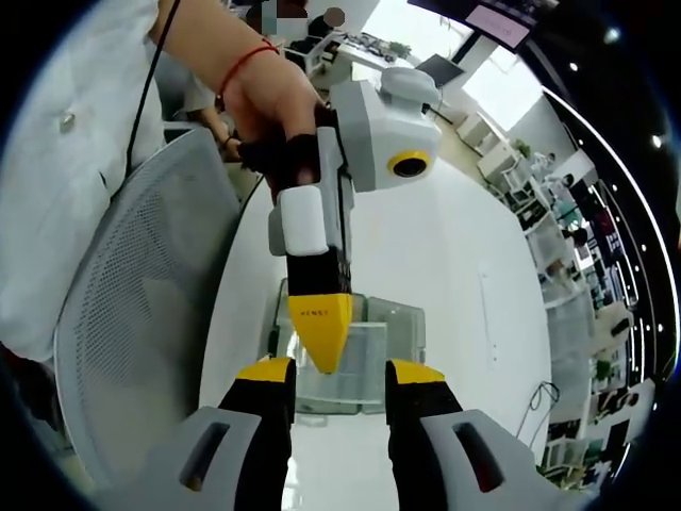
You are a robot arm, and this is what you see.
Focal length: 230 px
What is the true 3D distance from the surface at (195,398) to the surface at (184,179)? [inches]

About 10.6 inches.

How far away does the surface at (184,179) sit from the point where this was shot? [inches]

Depth: 7.9 inches.

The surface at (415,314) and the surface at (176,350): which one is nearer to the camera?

The surface at (176,350), I think.

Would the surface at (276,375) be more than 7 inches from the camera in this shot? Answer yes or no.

no

